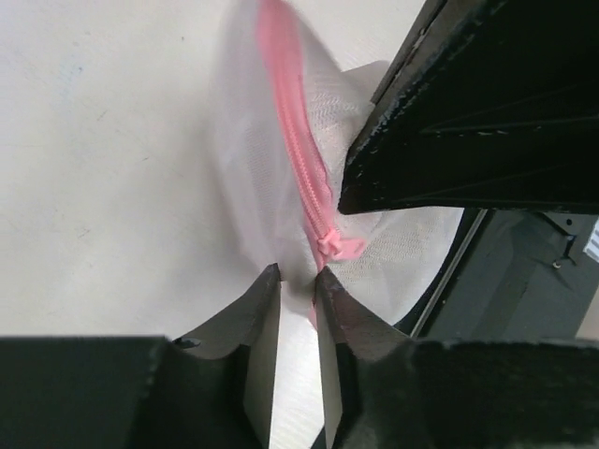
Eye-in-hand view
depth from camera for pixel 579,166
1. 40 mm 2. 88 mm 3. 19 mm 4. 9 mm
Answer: 2.
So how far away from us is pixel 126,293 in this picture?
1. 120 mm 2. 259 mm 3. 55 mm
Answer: 2.
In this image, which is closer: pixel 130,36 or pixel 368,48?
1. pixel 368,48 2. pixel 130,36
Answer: 2.
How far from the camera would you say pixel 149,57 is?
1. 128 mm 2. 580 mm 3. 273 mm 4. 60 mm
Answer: 3.
